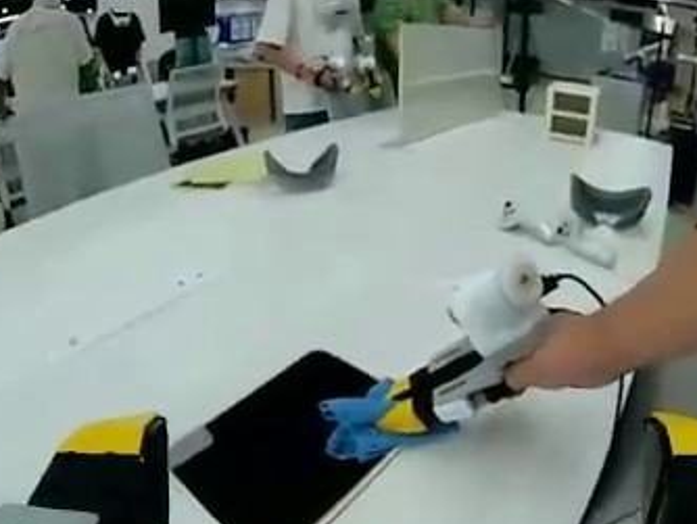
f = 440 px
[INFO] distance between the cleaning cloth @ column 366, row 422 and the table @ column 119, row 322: 0.39 m
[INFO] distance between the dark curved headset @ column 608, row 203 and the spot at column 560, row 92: 0.76 m
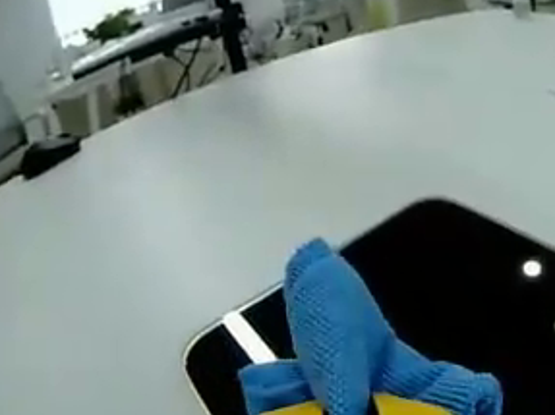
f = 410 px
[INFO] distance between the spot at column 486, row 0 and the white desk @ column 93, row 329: 5.00 m
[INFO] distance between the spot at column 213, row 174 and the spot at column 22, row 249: 0.19 m
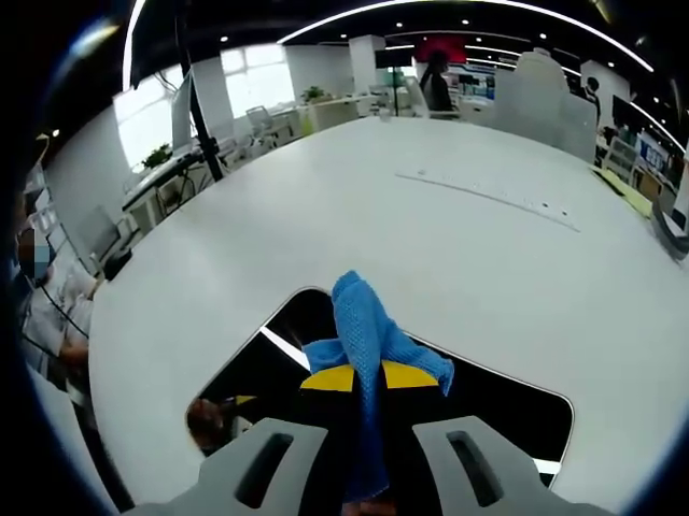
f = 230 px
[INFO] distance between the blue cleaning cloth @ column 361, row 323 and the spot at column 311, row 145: 0.59 m
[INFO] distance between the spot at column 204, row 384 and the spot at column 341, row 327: 0.12 m
